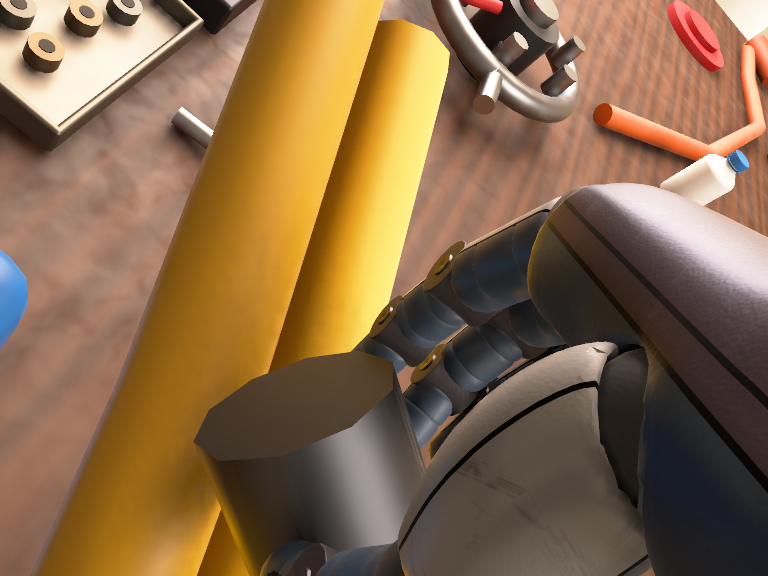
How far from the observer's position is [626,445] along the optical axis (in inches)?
2.88

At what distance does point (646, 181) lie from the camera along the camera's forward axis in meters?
1.207

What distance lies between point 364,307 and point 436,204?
58.6 centimetres

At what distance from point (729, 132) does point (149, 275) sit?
150.9 cm

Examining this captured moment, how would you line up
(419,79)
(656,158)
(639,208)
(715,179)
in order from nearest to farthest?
(639,208) < (419,79) < (715,179) < (656,158)

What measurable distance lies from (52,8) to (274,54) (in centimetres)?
45.4

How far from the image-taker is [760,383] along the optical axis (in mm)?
61

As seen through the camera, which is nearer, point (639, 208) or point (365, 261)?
point (639, 208)

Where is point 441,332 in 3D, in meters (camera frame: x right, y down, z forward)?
(0.012, 0.010, 0.157)

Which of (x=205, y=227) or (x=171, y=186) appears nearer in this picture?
(x=205, y=227)

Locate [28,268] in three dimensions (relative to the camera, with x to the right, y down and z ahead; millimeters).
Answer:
(-229, -13, 472)

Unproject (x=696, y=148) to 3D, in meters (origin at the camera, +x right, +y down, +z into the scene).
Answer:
(0.575, -0.256, 1.348)

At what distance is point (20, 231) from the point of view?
0.480m

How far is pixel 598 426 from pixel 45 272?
18.58 inches

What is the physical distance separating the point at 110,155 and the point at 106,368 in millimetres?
172

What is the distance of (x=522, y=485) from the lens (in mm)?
77

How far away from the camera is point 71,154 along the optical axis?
0.531 meters

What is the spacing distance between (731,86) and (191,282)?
197.2 cm

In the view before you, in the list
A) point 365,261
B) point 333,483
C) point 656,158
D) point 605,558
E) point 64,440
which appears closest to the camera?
point 605,558

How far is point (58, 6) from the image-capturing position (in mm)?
576

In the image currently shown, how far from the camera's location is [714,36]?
182.0cm

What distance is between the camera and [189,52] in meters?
0.656

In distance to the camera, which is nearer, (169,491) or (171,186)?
(169,491)
